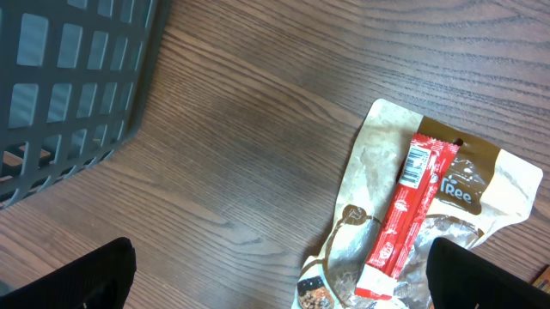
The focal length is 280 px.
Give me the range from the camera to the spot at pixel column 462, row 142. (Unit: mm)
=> Its depth is about 237 millimetres.
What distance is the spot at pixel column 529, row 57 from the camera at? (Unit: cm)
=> The depth is 22.2 centimetres.
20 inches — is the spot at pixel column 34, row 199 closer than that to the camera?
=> Yes.
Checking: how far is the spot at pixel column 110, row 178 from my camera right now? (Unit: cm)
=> Depth: 32.9 centimetres.
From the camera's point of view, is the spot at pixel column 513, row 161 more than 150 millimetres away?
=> Yes.
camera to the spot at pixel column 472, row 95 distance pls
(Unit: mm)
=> Estimated at 235 millimetres.
